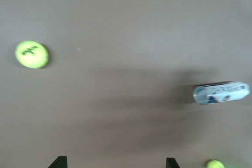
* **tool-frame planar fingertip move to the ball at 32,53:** left: 22.4 cm and up: 16.2 cm
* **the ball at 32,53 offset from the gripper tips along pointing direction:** 26.0 cm
